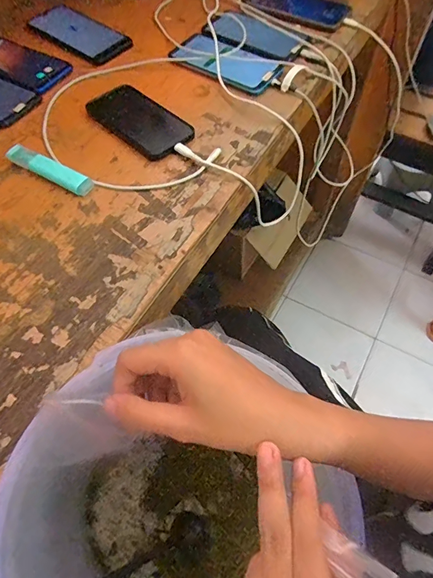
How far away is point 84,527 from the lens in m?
0.441

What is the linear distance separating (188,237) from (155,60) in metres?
0.324

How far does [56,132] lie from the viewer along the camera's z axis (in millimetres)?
509

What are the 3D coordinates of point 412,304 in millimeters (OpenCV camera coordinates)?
(650, 53, 1318)

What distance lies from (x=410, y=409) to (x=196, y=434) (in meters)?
1.103

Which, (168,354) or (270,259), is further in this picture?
(270,259)

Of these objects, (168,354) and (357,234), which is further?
(357,234)

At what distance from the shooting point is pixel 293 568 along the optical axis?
0.196 meters

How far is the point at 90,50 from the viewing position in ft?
1.959

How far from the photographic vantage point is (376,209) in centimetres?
142.8

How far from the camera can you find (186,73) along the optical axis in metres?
0.565

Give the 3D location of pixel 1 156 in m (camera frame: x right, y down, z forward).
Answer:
(-0.264, -0.162, 0.487)

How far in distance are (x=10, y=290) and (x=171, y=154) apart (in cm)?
24.0

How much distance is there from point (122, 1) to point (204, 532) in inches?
31.65

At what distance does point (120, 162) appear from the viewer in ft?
1.576

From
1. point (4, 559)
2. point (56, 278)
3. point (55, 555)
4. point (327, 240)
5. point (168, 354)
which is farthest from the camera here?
point (327, 240)

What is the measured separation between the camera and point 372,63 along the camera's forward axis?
0.852m

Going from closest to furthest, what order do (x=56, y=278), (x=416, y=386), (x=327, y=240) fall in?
(x=56, y=278)
(x=416, y=386)
(x=327, y=240)

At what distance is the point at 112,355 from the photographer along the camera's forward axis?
0.314 m

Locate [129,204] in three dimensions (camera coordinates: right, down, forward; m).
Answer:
(-0.097, -0.095, 0.446)

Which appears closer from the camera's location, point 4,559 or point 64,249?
point 4,559

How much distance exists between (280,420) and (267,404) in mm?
11

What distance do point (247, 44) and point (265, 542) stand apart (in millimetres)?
633
